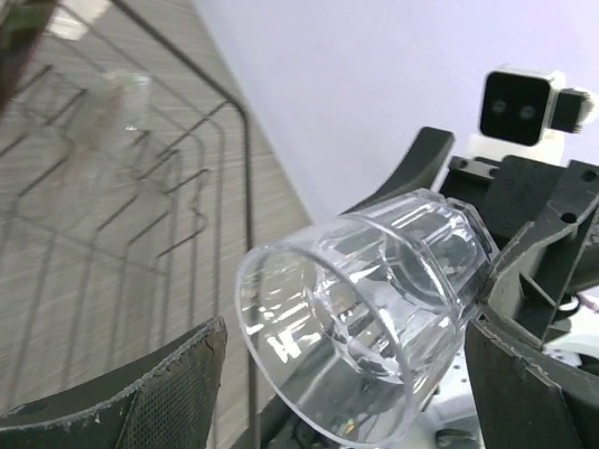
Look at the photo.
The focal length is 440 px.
distance from fingertips to the dish rack located at column 97, row 291 (centimetres)	32
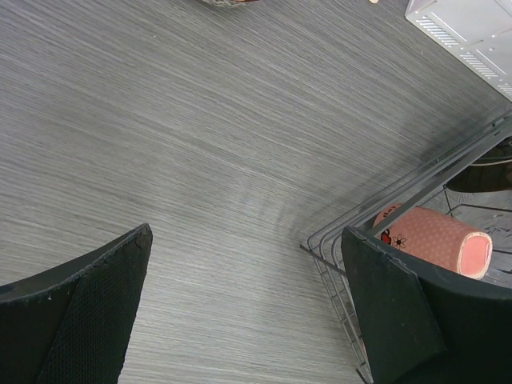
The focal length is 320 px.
distance from fingertips to the small pink cup located at column 433, row 236 (centimetres)	20
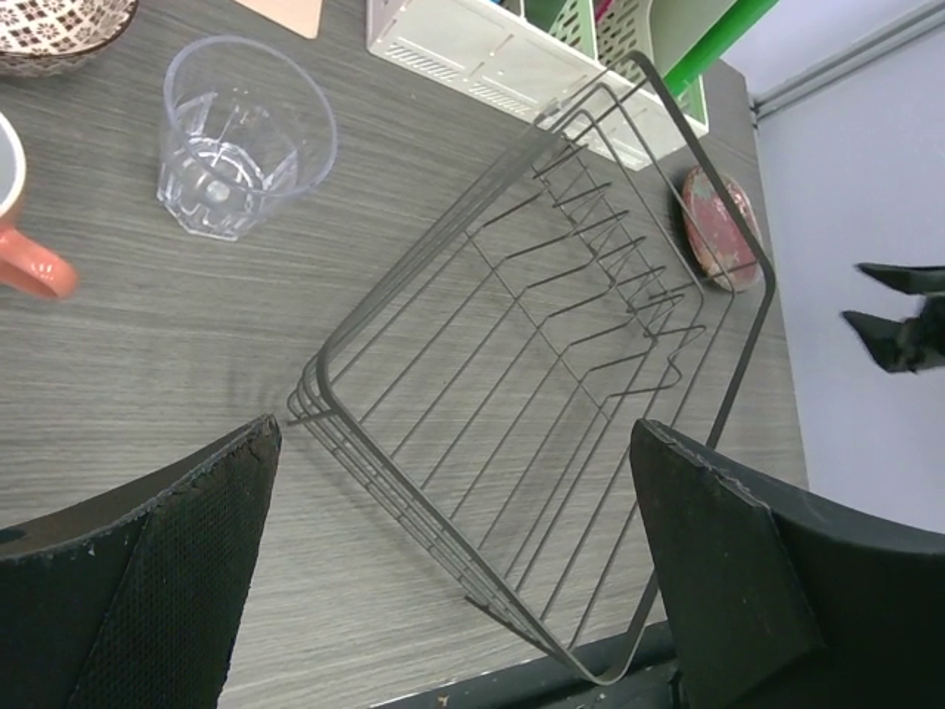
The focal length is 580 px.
distance from fingertips to the dish rack located at column 550, row 318 (centimetres)	37
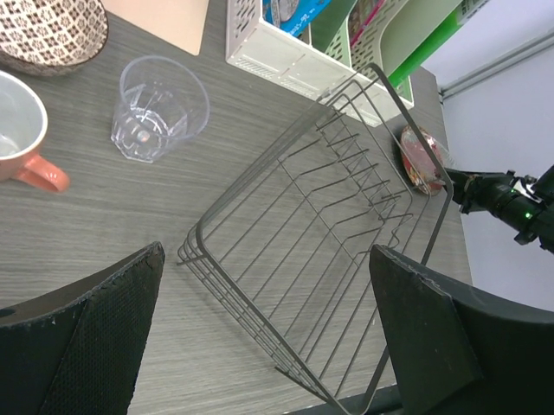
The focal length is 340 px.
distance from fingertips to the dish rack located at column 280, row 246 (centimetres)	31
